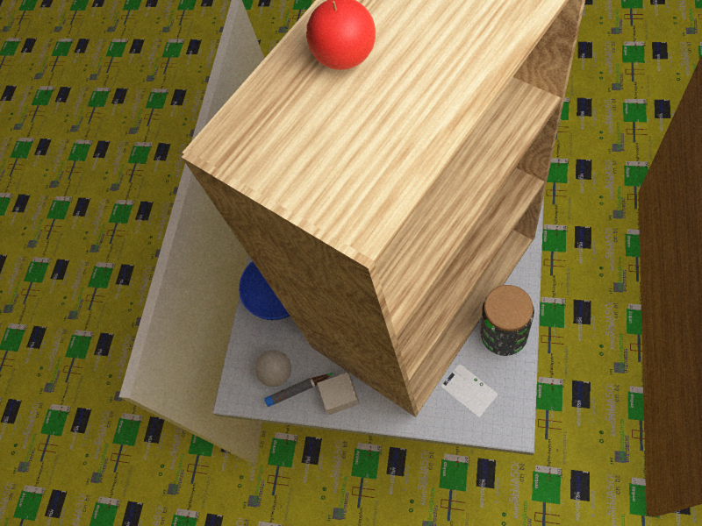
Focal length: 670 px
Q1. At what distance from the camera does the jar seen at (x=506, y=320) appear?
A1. 1.09 m, roughly.

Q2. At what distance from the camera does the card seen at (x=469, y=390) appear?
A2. 1.19 m, roughly.

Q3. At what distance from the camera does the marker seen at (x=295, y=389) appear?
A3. 1.23 m, roughly.

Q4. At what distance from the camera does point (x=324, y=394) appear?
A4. 1.19 m, roughly.

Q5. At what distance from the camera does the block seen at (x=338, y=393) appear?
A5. 1.19 m, roughly.

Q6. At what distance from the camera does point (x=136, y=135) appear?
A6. 2.41 m, roughly.

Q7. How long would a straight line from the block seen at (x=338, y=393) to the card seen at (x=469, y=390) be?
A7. The distance is about 0.23 m.

